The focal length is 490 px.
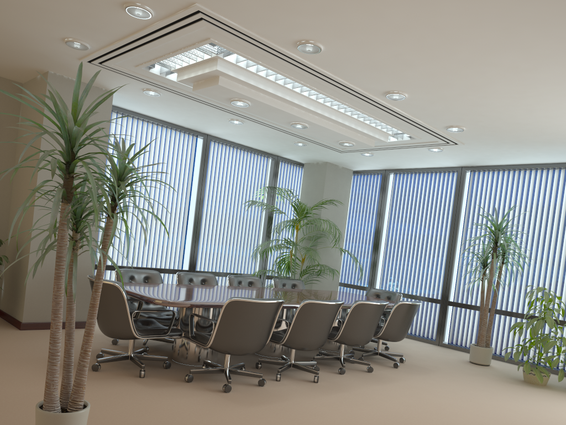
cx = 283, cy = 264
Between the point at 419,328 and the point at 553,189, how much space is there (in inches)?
123

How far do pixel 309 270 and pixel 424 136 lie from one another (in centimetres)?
297

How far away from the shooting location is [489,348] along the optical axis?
695 cm

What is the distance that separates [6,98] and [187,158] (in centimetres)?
265

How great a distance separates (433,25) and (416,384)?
3.63m

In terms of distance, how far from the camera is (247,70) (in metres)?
4.85

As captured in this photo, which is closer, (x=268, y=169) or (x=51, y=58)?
(x=51, y=58)

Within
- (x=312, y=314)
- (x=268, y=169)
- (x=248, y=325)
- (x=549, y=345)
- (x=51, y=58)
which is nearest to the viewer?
(x=248, y=325)

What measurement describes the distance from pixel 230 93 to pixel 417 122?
7.60 ft

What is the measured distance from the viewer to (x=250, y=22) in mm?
3804

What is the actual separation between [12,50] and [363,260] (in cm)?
672

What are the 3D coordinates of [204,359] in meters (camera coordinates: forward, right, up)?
(5.12, -0.82, -1.00)

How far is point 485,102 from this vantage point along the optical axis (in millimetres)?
4949

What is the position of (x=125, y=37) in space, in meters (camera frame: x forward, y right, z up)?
(4.40, -1.42, 2.04)

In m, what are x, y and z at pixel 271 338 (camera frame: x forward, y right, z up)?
(5.01, -0.12, -0.77)

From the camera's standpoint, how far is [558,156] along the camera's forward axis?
677 centimetres

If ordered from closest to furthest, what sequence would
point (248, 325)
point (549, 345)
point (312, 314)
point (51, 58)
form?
point (248, 325) < point (312, 314) < point (51, 58) < point (549, 345)

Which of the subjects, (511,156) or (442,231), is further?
(442,231)

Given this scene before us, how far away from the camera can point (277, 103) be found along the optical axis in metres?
5.39

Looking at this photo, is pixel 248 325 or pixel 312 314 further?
pixel 312 314

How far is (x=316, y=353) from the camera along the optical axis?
6425 millimetres

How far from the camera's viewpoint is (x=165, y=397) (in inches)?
157

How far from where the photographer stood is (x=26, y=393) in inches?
145
